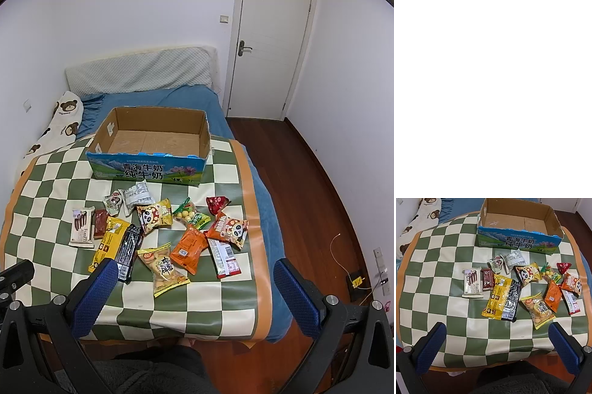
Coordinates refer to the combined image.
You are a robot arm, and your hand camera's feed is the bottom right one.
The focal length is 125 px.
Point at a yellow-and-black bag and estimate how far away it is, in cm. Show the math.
Location: (503, 297)
Edges: (497, 320), (508, 278)
Apparent size = sqrt((508 - 497)^2 + (320 - 278)^2) = 43 px
Physical size ≈ 15.7 cm
Distance from the camera = focal length * physical size / apparent size = 125 * 15.7 / 43 = 45.6 cm
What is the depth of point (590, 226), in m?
1.598
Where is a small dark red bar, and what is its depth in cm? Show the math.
Location: (487, 279)
Edges: (487, 268), (489, 290)
Apparent size = sqrt((489 - 487)^2 + (290 - 268)^2) = 22 px
Physical size ≈ 8.5 cm
Distance from the camera = focal length * physical size / apparent size = 125 * 8.5 / 22 = 48.3 cm
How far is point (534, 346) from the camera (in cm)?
38.0
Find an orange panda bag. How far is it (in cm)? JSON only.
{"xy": [572, 283], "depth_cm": 45.0}
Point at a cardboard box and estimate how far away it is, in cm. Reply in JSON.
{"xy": [512, 243], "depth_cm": 46.4}
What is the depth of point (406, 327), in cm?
37.5
